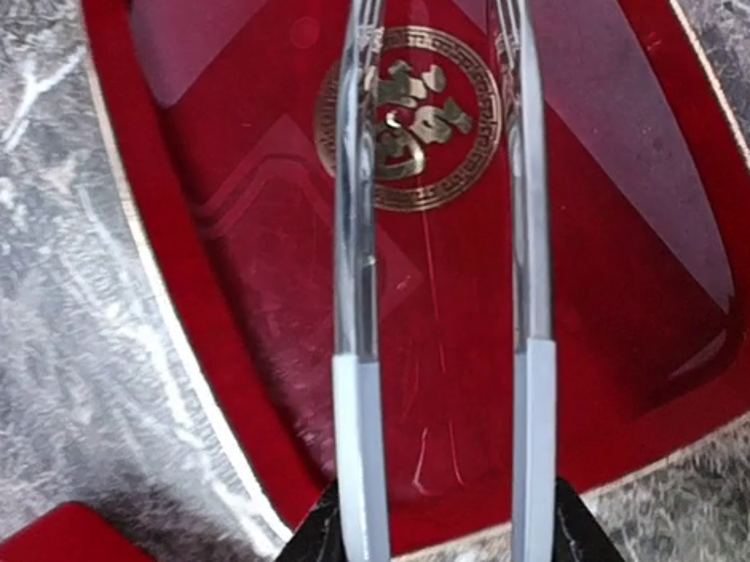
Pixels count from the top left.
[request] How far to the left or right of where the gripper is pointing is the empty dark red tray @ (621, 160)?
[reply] About 5.0cm to the right.
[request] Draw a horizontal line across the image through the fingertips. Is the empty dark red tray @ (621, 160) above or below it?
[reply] The empty dark red tray @ (621, 160) appears above the fingertips in the image.
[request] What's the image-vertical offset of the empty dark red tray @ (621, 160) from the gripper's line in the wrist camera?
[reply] About 3.8cm up.
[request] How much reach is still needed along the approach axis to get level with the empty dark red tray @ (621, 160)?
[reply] About 8.4cm.
